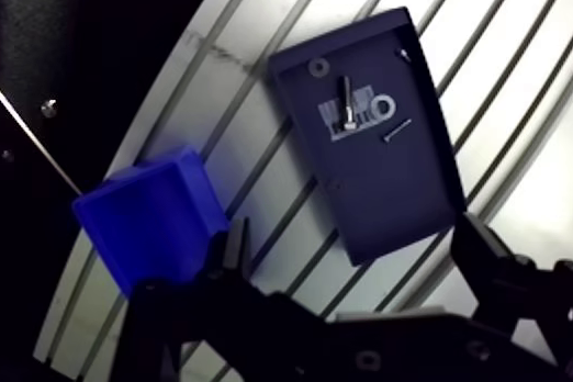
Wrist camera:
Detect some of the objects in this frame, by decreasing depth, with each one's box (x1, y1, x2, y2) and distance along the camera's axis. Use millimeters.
1. metal bolt: [41, 99, 57, 119], 1333 mm
2. blue plastic bin: [74, 147, 228, 297], 403 mm
3. dark gray tray: [269, 9, 465, 265], 392 mm
4. metal bolt: [339, 76, 357, 131], 361 mm
5. metal washer: [307, 58, 330, 78], 356 mm

